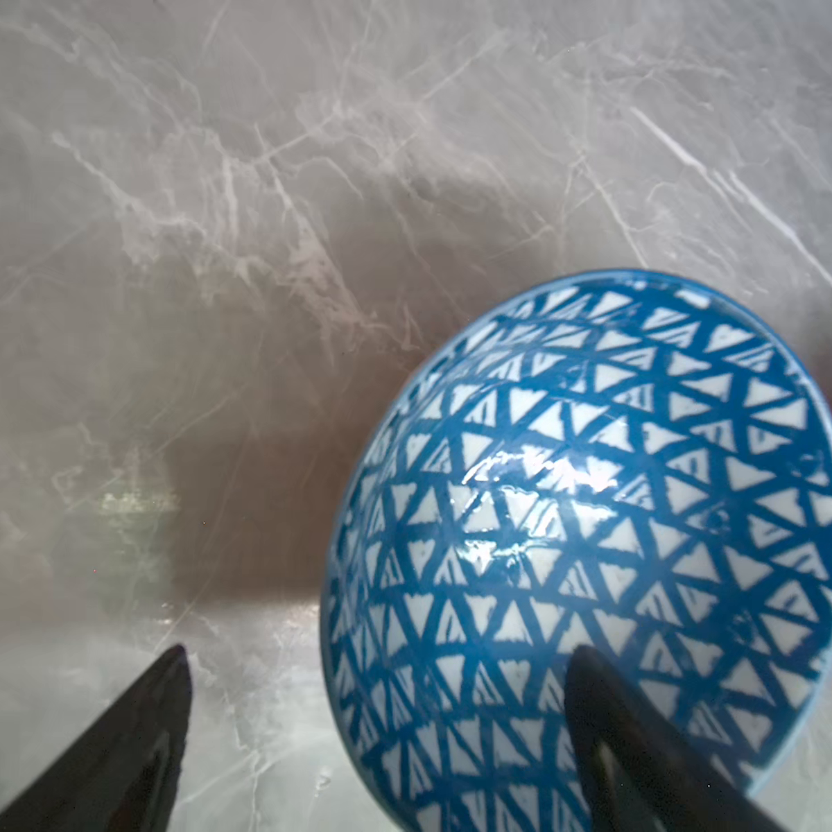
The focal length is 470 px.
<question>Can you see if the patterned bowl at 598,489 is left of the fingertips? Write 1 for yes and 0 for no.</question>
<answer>0</answer>
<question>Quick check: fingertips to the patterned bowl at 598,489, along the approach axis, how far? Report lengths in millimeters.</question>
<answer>47 millimeters.</answer>
